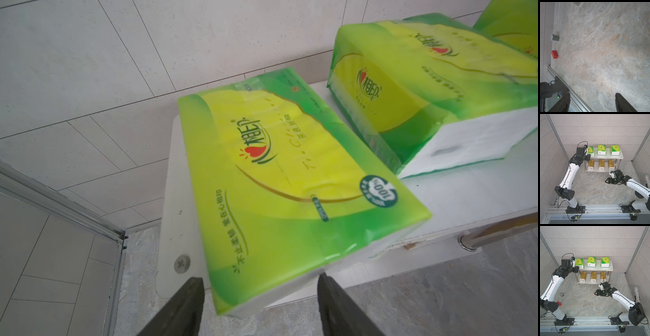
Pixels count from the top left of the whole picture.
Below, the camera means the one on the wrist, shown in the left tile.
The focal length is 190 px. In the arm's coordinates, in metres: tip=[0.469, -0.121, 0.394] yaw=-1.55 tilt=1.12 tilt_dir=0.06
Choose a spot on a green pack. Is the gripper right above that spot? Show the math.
Green pack: pixel (280, 180)
Spot straight below the gripper: (262, 282)
Gap right in the picture ~ 0.012 m
Gap up in the picture ~ 0.038 m
Picture right, in the arm's axes = (cos(yaw), sin(yaw)) = (cos(-1.55), sin(-1.55)) = (0.021, -1.000)
Picture up, in the arm's axes = (-sin(yaw), cos(yaw)) = (1.000, 0.021)
Move = gap right * picture right + gap up * picture up = 0.012 * (0.021, -1.000) + 0.038 * (1.000, 0.021) = (0.038, -0.011) m
Target = tip + move = (0.469, -0.121) + (0.038, -0.011) = (0.507, -0.132) m
Length of the move = sqrt(0.038**2 + (-0.011)**2) = 0.040 m
Lined up (within 0.02 m)? 0.040 >= 0.02, so no
